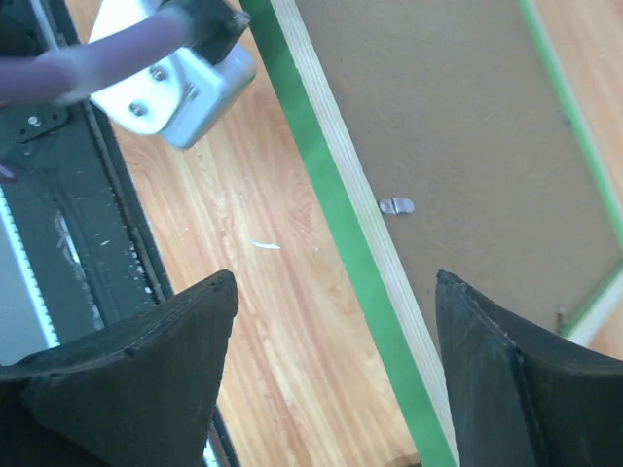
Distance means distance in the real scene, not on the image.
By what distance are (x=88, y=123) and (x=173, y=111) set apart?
400 mm

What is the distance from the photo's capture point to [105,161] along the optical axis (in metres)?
0.477

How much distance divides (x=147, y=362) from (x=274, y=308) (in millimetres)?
358

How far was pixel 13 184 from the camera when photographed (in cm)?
49.1

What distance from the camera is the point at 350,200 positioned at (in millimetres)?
173

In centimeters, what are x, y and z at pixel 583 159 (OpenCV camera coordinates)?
(25.7, -7.0, 37.1)

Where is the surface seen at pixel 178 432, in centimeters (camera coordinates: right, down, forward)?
(-3.1, 4.8, 10.2)

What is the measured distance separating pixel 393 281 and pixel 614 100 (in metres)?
0.374

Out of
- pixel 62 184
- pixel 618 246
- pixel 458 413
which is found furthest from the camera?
pixel 62 184

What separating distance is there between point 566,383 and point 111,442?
0.244ft

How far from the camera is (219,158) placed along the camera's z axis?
1.492ft

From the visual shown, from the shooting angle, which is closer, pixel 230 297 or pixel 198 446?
pixel 198 446

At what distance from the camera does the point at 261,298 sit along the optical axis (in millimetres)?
444

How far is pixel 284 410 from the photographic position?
1.438ft

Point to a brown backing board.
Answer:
(464, 146)

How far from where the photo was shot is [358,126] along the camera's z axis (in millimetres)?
198

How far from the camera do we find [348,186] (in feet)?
0.572

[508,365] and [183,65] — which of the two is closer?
[508,365]
